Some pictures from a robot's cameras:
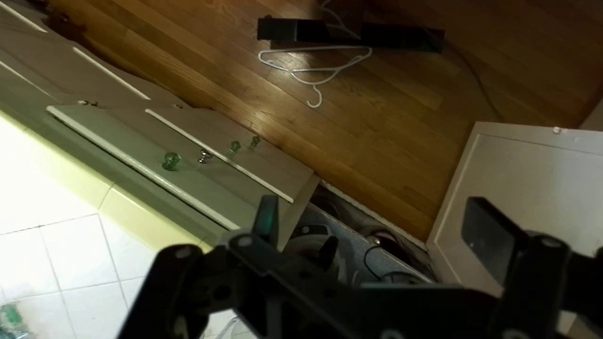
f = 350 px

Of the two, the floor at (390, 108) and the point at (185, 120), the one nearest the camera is the point at (185, 120).
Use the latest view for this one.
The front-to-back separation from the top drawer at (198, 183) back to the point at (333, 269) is 29.0 cm.
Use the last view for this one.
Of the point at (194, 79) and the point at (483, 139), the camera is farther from the point at (194, 79).
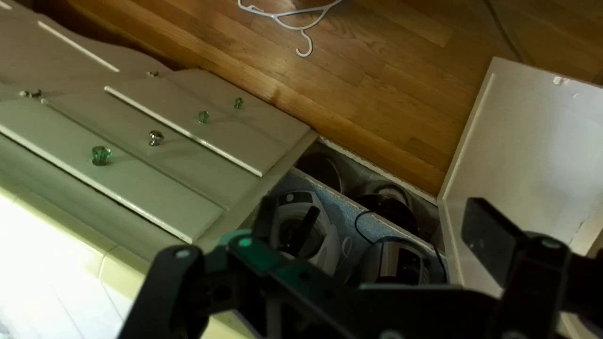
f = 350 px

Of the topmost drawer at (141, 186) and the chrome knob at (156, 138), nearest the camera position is the topmost drawer.
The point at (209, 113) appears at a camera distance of 98.4 cm.
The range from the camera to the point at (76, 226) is 49.6 cm.
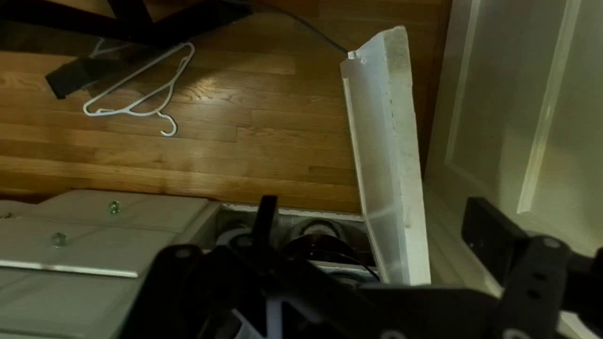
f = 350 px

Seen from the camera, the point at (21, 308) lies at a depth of 59.2 cm.
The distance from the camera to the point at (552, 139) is 57.9 cm.
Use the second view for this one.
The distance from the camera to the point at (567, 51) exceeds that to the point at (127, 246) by 47.3 cm.
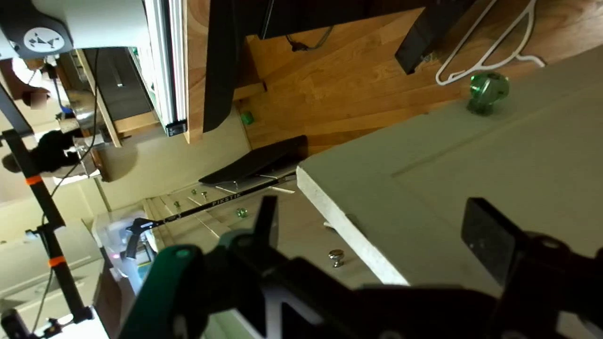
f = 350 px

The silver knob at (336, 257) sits 65.9 cm from the camera.
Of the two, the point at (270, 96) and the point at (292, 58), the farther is the point at (270, 96).
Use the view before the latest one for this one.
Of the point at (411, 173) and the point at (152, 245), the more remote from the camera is the point at (152, 245).
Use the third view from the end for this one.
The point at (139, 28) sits 133.1 cm from the camera.
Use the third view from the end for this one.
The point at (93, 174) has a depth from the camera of 59.0 cm.
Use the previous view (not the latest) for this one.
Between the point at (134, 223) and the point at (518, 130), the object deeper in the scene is the point at (134, 223).
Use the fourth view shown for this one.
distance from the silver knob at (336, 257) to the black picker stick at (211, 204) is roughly 118.8 cm
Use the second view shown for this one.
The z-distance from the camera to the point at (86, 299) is 53.0 cm.
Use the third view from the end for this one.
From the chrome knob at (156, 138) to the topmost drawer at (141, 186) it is 16.0 cm.
